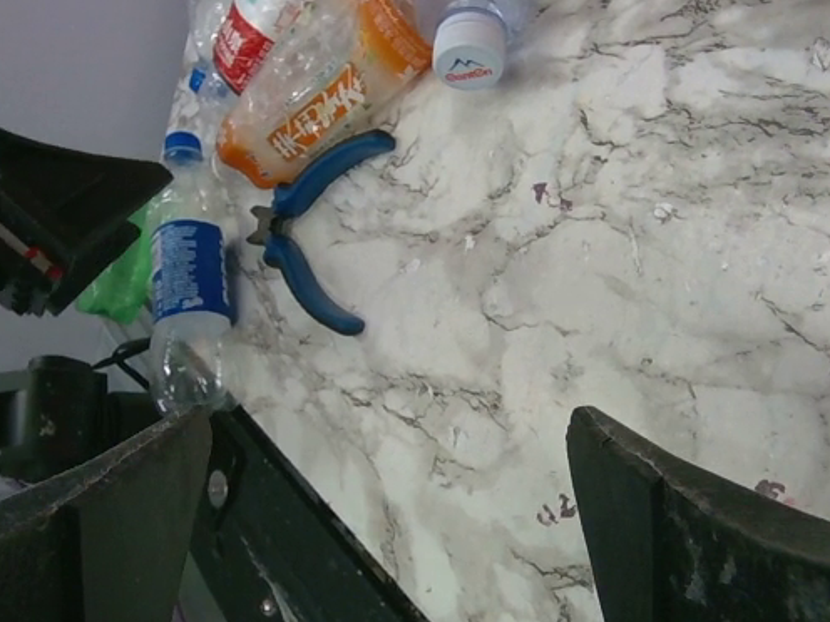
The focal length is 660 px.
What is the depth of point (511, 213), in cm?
30.3
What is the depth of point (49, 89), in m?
0.644
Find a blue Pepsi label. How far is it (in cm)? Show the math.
Position in the image: (189, 246)
Edges: (154, 271), (224, 269)
Size in pixels = sqrt((224 - 154)**2 + (271 - 269)**2) = 70 px
Actual size ~ 5.0 cm
Depth = focal length * actual size / size in pixels = 660 * 5.0 / 70 = 47.1 cm
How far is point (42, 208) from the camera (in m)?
0.327
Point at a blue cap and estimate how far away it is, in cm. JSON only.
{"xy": [181, 142], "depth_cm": 53.6}
